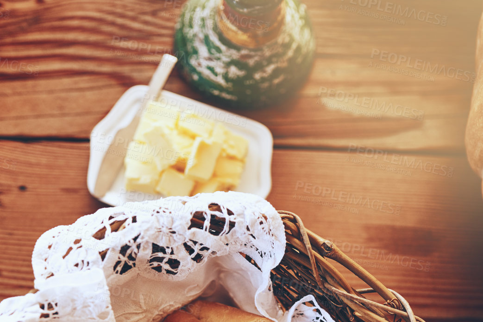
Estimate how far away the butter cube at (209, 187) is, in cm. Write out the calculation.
Edges: (193, 189), (231, 184)
Physical size ≈ 2.9 cm
Size in pixels = sqrt((231 - 193)^2 + (189 - 184)^2) = 38 px
Focal length ≈ 1380 px
Depth = focal length * physical size / size in pixels = 1380 * 2.9 / 38 = 105.3 cm
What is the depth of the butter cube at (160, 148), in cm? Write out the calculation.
Edges: (152, 128), (170, 165)
Physical size ≈ 3.0 cm
Size in pixels = sqrt((170 - 152)^2 + (165 - 128)^2) = 41 px
Depth = focal length * physical size / size in pixels = 1380 * 3.0 / 41 = 101.0 cm
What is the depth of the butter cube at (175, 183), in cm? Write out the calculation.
Edges: (160, 177), (190, 193)
Physical size ≈ 2.5 cm
Size in pixels = sqrt((190 - 160)^2 + (193 - 177)^2) = 34 px
Depth = focal length * physical size / size in pixels = 1380 * 2.5 / 34 = 101.5 cm
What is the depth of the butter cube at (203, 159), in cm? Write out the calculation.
Edges: (212, 136), (196, 180)
Physical size ≈ 3.4 cm
Size in pixels = sqrt((212 - 196)^2 + (180 - 136)^2) = 47 px
Depth = focal length * physical size / size in pixels = 1380 * 3.4 / 47 = 99.8 cm
